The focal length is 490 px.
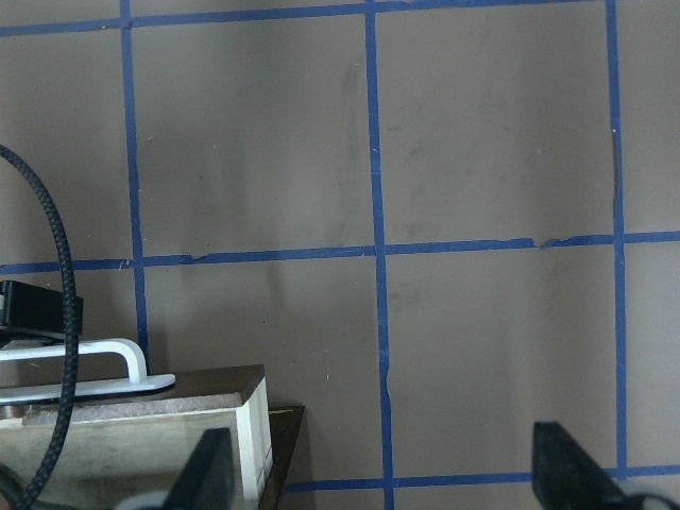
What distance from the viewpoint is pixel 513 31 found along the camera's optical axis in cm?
47.4

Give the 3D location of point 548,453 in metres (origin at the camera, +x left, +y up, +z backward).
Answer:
(-0.056, -0.053, -0.133)

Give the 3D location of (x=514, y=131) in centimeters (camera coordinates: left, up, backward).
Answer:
(-16.8, 12.2, -47.8)

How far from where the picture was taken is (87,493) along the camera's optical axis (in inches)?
14.07

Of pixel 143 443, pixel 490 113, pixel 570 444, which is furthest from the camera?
pixel 490 113

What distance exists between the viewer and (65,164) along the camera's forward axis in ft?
1.589

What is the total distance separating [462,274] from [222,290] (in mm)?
237

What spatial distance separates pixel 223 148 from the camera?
48.2 cm

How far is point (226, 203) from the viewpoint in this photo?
48.4 centimetres

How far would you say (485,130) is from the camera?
0.479 meters

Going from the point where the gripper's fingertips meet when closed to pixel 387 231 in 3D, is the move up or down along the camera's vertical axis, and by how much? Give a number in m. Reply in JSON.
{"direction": "up", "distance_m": 0.083}

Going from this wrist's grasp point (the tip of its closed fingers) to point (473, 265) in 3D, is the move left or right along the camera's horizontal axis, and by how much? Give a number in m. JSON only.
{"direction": "right", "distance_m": 0.117}

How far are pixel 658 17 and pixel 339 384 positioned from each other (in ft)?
1.547

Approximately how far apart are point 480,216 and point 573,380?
0.617 feet

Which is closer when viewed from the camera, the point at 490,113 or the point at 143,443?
the point at 143,443

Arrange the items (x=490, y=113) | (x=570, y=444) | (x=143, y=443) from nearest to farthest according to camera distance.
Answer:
(x=570, y=444) < (x=143, y=443) < (x=490, y=113)

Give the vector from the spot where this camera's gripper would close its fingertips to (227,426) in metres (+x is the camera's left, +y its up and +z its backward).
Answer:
(0.092, -0.062, -0.187)

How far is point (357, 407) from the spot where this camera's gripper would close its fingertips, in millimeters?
344

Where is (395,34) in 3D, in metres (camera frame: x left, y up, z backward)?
(-0.053, 0.215, -0.475)

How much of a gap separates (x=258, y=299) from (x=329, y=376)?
0.105 m

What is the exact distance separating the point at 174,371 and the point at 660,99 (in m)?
0.545

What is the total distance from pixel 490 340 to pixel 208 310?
280 mm

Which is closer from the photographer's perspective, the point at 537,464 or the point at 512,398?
the point at 537,464

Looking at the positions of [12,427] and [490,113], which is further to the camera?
[490,113]

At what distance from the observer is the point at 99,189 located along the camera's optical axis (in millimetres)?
485

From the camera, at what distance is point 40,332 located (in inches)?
12.65

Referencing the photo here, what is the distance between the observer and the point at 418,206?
483 millimetres
